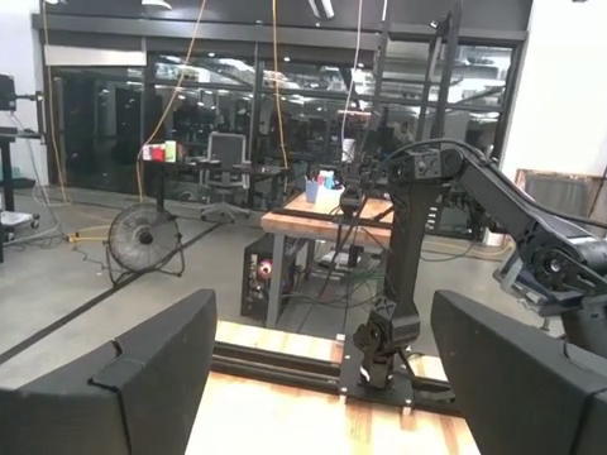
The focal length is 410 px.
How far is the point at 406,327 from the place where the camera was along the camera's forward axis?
2.183 feet

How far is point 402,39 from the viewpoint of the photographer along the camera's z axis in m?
4.573

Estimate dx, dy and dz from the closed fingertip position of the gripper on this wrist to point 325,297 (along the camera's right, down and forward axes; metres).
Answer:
(0.139, 0.453, 2.652)

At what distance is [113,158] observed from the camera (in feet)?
16.251

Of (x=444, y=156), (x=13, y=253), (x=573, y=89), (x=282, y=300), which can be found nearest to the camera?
(x=444, y=156)

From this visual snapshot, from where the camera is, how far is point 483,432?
0.279 ft

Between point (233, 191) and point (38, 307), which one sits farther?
point (233, 191)

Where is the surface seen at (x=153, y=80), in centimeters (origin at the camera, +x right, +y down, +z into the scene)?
(-176.5, -173.2, 477.8)

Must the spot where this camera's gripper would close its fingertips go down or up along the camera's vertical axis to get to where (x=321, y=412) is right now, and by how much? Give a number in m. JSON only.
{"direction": "down", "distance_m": 0.283}

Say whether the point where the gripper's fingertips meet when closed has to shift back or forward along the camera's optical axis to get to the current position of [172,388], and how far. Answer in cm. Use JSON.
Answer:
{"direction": "back", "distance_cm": 3.6}

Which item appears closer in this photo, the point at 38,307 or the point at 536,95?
the point at 38,307

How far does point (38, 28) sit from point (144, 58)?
1244 mm

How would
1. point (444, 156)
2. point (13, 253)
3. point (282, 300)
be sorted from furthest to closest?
point (13, 253) → point (282, 300) → point (444, 156)

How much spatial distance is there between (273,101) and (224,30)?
973 mm

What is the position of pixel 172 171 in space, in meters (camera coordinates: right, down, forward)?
(-1.541, -0.660, 4.788)

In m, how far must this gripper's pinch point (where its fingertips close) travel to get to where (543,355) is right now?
0.051

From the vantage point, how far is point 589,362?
7.0 centimetres

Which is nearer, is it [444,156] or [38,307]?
[444,156]

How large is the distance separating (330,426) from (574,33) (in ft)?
16.174

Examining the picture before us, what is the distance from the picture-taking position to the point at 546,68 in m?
4.291

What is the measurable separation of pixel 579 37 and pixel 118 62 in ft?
16.310

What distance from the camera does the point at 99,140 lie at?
492.7 cm

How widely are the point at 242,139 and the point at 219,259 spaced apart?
4.958 ft

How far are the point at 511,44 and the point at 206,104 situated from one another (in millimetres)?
3489

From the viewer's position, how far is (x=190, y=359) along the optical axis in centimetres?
8.2

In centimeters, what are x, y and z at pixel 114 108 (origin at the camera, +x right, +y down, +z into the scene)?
(-226.3, -142.9, 484.2)

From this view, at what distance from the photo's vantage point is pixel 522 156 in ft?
14.886
